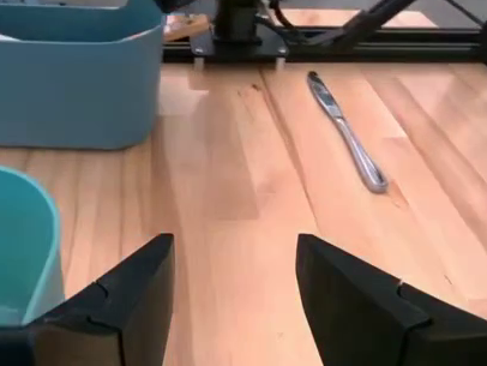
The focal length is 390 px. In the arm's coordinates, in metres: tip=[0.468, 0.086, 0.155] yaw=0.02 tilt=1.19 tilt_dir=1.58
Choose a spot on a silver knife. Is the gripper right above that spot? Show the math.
Silver knife: at (371, 173)
Where the gripper would land: below the image
Offset right in the image ≈ 0.150 m
Offset up in the image ≈ 0.210 m
Image right, in the arm's axes = (cos(yaw), sin(yaw)) = (cos(0.02), sin(0.02)) = (1.000, 0.020)
Image up, in the arm's axes = (-sin(yaw), cos(yaw)) = (-0.020, 1.000)
Move = offset right * image right + offset up * image up = 0.150 * (1.000, 0.020) + 0.210 * (-0.020, 1.000) = (0.146, 0.213) m
Target = tip + move = (0.468, 0.086) + (0.146, 0.213) = (0.614, 0.299) m
Distance to move = sqrt(0.146^2 + 0.213^2) = 0.258 m
Lined up (within 0.02 m)? 0.258 >= 0.02, so no
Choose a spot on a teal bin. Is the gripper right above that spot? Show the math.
Teal bin: at (56, 89)
Where the gripper would land: below the image
Offset right in the image ≈ -0.127 m
Offset up in the image ≈ 0.216 m
Image right, in the arm's axes = (cos(yaw), sin(yaw)) = (cos(0.02), sin(0.02)) = (1.000, 0.020)
Image up, in the arm's axes = (-sin(yaw), cos(yaw)) = (-0.020, 1.000)
Move = offset right * image right + offset up * image up = -0.127 * (1.000, 0.020) + 0.216 * (-0.020, 1.000) = (-0.131, 0.213) m
Target = tip + move = (0.468, 0.086) + (-0.131, 0.213) = (0.337, 0.299) m
Distance to move = sqrt((-0.131)^2 + 0.213^2) = 0.250 m
Lined up (within 0.02 m)? 0.250 >= 0.02, so no
